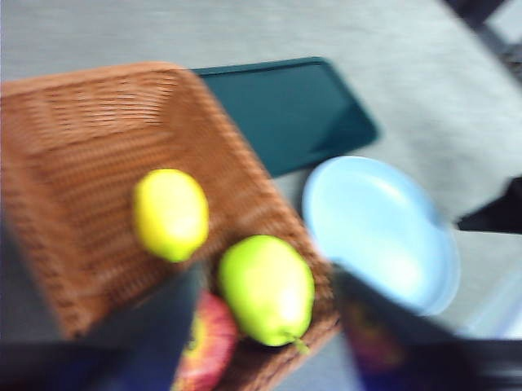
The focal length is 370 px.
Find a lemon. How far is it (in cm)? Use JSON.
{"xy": [170, 213], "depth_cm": 29.0}
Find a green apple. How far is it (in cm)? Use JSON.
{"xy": [267, 288], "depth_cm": 27.0}
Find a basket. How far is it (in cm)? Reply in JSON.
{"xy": [74, 121], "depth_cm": 33.6}
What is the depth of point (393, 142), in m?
0.552
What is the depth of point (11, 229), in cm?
29.7
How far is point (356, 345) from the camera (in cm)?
7.7
